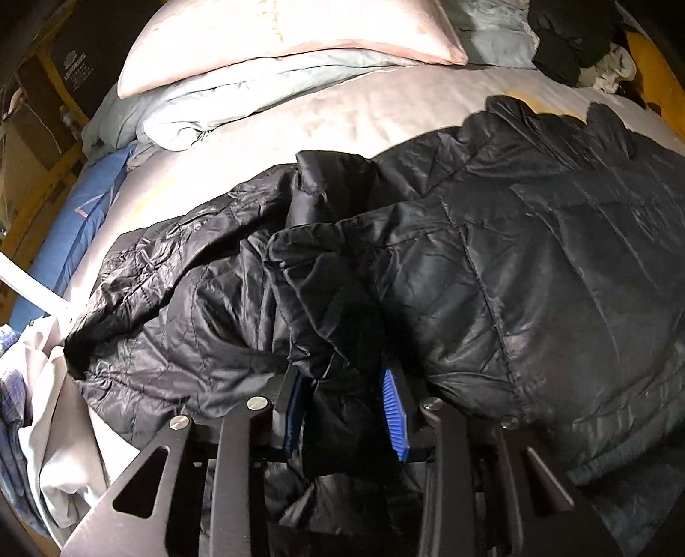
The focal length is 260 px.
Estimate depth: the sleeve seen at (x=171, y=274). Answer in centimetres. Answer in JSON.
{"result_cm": 16.1}
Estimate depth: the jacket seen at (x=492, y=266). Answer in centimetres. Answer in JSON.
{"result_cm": 10.8}
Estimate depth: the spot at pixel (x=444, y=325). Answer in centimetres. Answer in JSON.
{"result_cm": 10.6}
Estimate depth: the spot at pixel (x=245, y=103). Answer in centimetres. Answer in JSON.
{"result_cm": 35.9}
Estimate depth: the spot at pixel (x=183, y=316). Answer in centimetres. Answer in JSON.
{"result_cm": 14.1}
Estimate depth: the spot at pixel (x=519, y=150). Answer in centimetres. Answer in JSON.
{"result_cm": 13.5}
